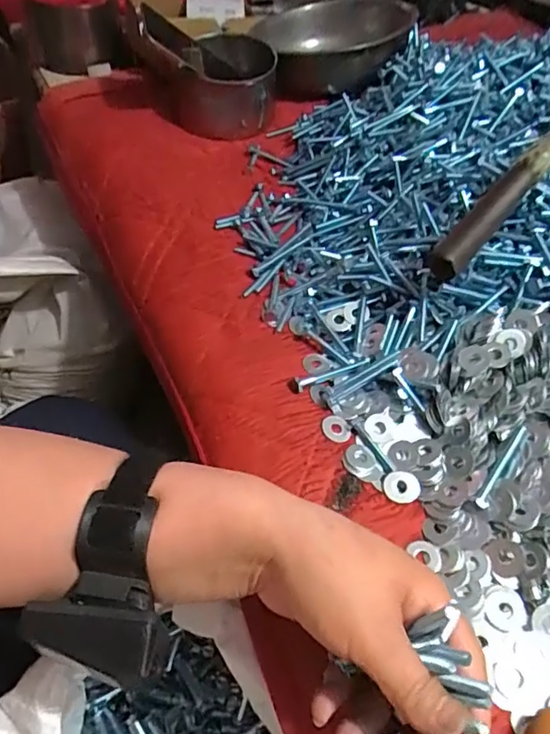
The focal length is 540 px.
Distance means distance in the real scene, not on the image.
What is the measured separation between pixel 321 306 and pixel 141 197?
242 millimetres

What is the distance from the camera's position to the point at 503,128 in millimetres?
547

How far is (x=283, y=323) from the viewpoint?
451 millimetres

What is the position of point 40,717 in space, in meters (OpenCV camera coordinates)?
(-0.139, 0.207, 0.316)

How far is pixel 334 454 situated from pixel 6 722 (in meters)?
0.26

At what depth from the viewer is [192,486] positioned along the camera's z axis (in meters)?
0.27

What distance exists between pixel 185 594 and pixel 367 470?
15.3 centimetres

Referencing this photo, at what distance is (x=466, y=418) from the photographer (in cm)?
37.4

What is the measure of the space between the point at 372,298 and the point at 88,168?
0.40 m

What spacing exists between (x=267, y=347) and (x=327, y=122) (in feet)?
1.20

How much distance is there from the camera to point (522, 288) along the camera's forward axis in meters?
0.41

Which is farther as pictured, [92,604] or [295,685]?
[295,685]

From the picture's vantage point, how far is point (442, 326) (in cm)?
41.9

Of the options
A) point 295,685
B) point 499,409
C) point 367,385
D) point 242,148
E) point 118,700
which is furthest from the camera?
point 242,148

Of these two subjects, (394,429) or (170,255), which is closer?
(394,429)

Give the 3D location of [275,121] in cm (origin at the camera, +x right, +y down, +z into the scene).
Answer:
(0.1, -32.7, 71.2)

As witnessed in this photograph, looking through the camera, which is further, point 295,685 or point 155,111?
point 155,111

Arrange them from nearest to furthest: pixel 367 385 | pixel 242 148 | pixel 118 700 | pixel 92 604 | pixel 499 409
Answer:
pixel 92 604
pixel 499 409
pixel 367 385
pixel 118 700
pixel 242 148

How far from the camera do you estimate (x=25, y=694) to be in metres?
0.32

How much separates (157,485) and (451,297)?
27.1 cm

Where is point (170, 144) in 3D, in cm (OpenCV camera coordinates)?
(-12.3, -26.1, 62.5)

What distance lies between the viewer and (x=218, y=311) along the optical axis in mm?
451

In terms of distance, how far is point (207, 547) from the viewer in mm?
259
